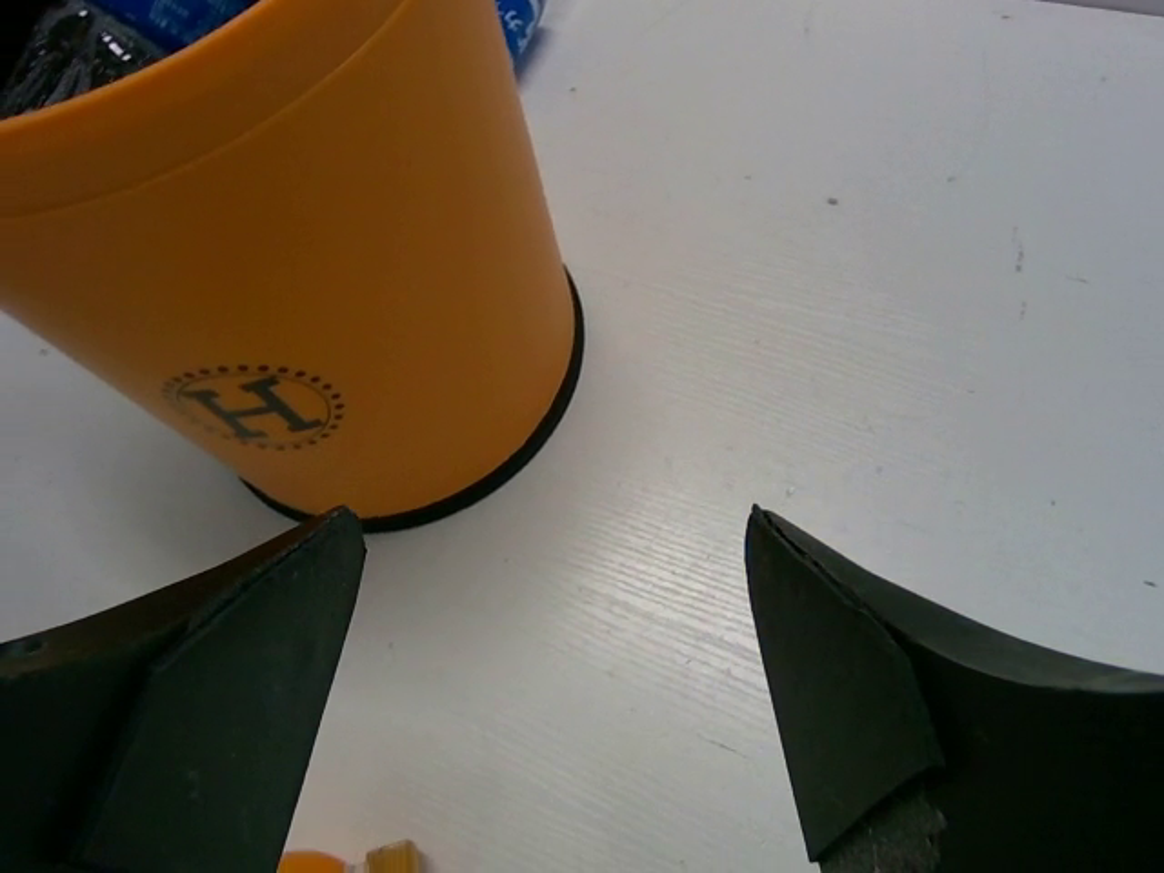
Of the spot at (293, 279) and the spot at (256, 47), the spot at (256, 47) is higher.
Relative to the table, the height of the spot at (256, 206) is 21.9 cm.
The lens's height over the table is 35.4 cm.
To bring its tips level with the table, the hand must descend 21.4 cm.
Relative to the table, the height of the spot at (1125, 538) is 0.0 cm.
